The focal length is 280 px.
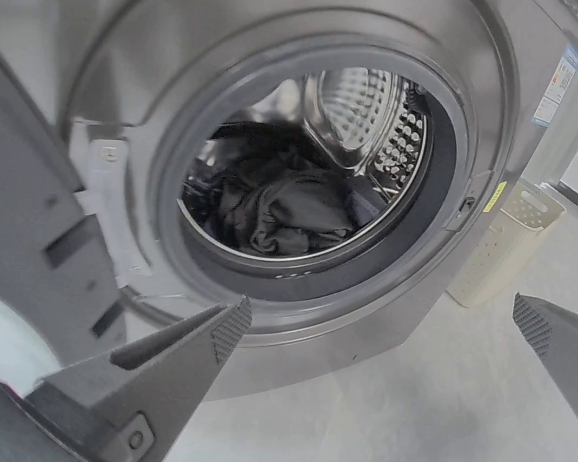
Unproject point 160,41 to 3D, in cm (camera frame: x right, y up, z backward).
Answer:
(-7.7, 9.6, -13.1)

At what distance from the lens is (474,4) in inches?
5.10

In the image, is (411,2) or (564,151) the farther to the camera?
(564,151)

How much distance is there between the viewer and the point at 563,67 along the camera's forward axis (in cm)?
18.2

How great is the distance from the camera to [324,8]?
0.133m

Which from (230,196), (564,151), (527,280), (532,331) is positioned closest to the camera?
(532,331)

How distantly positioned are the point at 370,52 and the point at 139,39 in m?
0.139

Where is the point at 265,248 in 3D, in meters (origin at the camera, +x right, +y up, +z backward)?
(-0.034, -0.024, -0.412)

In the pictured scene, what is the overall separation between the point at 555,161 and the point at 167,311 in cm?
233.5

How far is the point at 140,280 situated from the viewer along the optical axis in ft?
0.848

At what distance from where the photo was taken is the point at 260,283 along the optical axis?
363 mm

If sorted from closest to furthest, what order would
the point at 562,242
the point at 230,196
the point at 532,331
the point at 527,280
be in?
the point at 532,331, the point at 230,196, the point at 527,280, the point at 562,242

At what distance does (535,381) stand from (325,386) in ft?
1.890

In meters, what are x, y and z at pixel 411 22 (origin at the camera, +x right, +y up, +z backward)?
(0.077, 0.142, -0.144)

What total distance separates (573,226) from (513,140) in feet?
6.052

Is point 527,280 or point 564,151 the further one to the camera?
point 564,151

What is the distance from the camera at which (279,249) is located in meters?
0.413

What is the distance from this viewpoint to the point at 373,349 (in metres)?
0.581

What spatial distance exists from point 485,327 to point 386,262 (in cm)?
60.7

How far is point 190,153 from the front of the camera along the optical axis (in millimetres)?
180

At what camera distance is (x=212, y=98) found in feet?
0.516

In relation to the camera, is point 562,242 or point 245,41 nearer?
point 245,41

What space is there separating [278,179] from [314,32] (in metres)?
0.293
